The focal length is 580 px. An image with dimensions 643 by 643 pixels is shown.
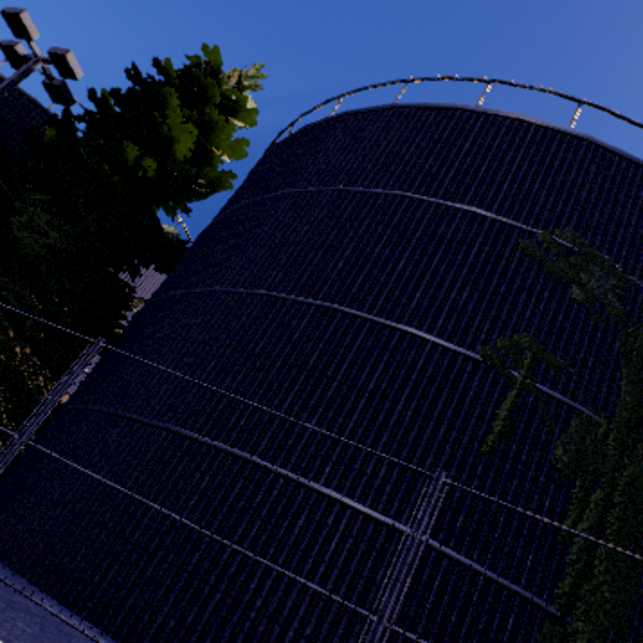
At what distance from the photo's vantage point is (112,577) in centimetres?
809

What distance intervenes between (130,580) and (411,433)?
4.56 metres

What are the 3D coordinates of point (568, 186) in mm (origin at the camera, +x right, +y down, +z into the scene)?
(4938, -2676, 11555)

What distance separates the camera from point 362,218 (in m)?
11.6

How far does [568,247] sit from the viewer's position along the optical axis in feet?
35.3

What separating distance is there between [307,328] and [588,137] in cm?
742

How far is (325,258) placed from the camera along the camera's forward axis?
11.2 metres

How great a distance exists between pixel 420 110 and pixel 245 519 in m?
10.0

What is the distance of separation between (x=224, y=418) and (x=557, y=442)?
17.3 ft

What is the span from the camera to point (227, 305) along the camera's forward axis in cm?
1132

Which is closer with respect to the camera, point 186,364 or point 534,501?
point 534,501

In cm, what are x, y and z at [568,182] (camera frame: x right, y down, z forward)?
(496, -276, 1161)

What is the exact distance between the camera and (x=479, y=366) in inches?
367

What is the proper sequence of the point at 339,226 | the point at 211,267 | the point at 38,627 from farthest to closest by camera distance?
the point at 211,267
the point at 339,226
the point at 38,627

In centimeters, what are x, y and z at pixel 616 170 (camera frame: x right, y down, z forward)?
(613, -311, 1197)

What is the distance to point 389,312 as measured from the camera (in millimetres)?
10021

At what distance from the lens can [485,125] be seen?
12.7m

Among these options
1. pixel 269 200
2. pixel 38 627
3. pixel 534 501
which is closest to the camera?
pixel 38 627

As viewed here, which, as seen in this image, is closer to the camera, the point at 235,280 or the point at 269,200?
the point at 235,280

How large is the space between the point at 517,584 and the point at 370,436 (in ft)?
9.43

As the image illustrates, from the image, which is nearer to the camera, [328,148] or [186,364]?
[186,364]

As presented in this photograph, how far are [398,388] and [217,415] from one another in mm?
3010

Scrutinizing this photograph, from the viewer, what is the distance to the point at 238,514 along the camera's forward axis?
8.23 meters
